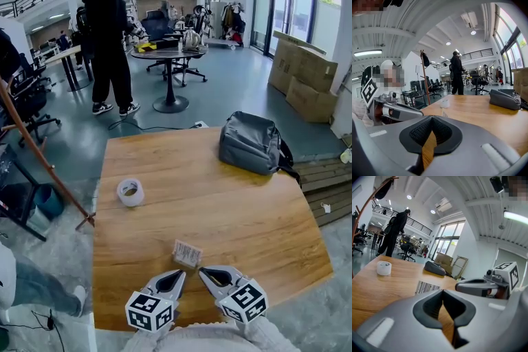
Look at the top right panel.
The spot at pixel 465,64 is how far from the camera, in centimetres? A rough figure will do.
502
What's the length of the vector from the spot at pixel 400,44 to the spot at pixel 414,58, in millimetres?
1590
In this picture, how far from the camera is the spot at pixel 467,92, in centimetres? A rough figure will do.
271
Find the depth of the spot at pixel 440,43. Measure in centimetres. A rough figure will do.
418
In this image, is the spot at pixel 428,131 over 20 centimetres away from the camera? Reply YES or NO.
NO
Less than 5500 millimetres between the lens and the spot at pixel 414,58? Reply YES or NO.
YES
